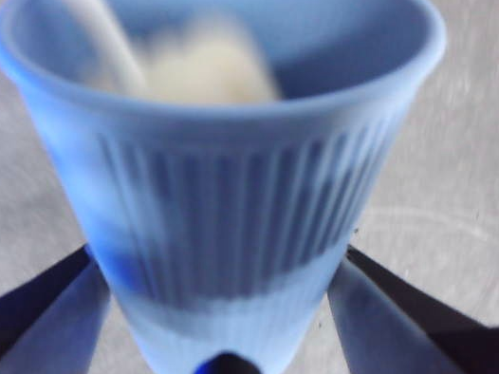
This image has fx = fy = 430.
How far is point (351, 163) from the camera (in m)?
0.071
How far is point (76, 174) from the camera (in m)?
0.073
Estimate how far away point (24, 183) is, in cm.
20.1
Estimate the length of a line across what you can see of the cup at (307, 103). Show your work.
Physical span ≈ 7.6 cm
Edges: (78, 219), (445, 35)
Apparent span = √((445 − 78)² + (219 − 35)²) = 411 px
